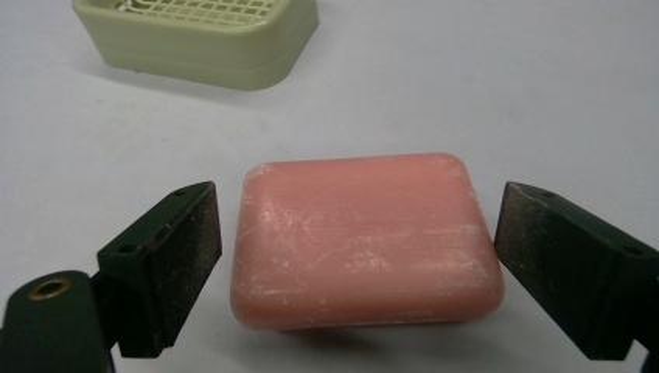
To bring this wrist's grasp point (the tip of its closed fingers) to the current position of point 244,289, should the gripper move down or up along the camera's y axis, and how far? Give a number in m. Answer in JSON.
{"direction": "down", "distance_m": 0.022}

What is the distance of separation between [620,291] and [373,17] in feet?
0.653

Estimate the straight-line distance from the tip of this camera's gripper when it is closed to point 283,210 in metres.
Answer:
0.025

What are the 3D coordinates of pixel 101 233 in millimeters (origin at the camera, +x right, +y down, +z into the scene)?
(-93, 20, 137)

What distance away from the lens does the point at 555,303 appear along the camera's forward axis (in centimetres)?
7.4

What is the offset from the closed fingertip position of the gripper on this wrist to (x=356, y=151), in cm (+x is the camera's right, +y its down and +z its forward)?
(0.4, -2.2, 4.2)

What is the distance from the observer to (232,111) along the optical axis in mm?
173

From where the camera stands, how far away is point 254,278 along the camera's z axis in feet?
0.311

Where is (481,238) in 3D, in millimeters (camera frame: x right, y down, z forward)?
(44, 15, 98)

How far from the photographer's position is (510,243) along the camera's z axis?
0.088 meters

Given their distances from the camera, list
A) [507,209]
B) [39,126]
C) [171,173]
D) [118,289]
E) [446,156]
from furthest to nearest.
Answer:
[39,126], [171,173], [446,156], [507,209], [118,289]

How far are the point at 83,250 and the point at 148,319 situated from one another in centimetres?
9.3

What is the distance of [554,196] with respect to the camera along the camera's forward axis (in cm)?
8.2

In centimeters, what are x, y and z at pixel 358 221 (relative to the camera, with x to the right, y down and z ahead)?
(0.9, 1.1, 10.2)

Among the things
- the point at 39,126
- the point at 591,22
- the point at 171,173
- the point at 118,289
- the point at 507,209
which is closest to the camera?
the point at 118,289

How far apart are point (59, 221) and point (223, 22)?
0.423 feet

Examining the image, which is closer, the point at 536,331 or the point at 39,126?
the point at 536,331

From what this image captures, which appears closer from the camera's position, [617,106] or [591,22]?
[617,106]

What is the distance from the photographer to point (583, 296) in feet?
0.221

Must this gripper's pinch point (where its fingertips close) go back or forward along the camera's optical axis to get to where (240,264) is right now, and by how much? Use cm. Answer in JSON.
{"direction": "back", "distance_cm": 2.5}

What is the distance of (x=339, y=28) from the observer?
0.685ft

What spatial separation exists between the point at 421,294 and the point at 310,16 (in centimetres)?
17.2

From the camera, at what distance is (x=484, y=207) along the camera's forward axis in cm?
13.5

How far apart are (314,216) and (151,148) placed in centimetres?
10.3

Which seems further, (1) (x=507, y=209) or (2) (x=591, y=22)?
(2) (x=591, y=22)

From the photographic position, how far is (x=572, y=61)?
0.181m
